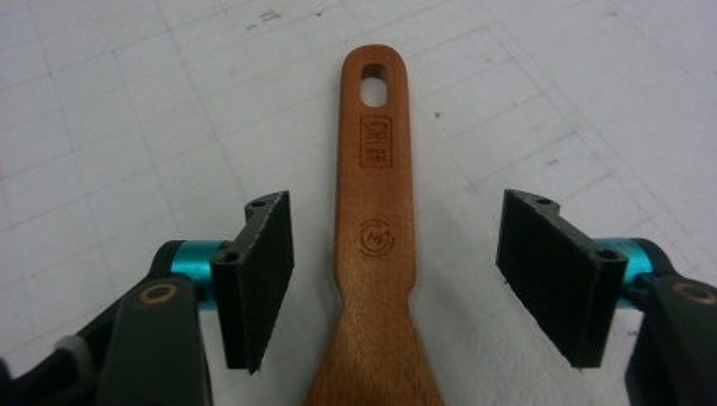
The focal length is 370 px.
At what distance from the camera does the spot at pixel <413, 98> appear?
5.6in

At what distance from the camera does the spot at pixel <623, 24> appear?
6.2in

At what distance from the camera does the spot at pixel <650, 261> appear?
2.7in

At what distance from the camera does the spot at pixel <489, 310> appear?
4.5in

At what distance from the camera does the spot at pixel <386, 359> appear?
4.0in

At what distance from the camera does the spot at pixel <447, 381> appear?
4.2in

